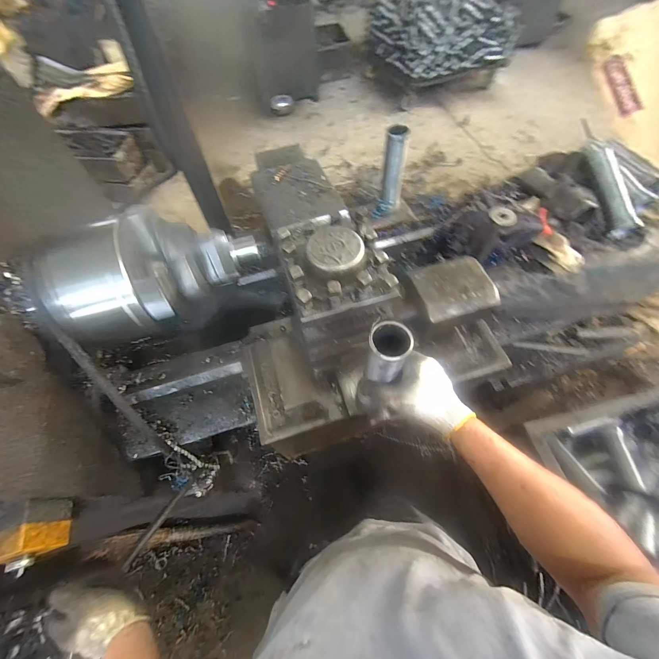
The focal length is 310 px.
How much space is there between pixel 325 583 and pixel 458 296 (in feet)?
1.471

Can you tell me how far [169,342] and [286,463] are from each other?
784mm

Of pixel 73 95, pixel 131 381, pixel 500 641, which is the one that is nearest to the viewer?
pixel 500 641

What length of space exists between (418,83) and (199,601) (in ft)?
10.431

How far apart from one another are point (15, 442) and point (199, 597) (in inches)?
39.57

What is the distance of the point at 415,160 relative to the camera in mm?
2374

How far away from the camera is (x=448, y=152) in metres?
2.291

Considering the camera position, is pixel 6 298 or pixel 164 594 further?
pixel 164 594

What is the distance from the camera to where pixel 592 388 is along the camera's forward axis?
140.5 centimetres

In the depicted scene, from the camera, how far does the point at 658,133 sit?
2.980 feet

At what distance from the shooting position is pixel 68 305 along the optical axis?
0.456 m

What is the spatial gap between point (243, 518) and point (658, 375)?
6.116ft

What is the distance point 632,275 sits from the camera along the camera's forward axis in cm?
71.0

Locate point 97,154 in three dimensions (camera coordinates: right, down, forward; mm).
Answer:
(-1455, -1099, 1951)

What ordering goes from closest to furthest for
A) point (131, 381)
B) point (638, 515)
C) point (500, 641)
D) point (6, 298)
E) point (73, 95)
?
point (500, 641) → point (6, 298) → point (131, 381) → point (638, 515) → point (73, 95)

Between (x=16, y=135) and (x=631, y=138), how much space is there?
1587 millimetres

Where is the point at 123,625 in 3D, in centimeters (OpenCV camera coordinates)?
(-26.3, 37.7, 39.5)

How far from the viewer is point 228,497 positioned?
121.7cm

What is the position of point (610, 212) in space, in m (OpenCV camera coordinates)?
(0.614, -0.254, 0.677)

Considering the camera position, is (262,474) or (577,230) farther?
(262,474)

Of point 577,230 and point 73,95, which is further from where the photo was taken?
point 73,95

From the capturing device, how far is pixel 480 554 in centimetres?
115.4

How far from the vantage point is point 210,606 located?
1.065 m
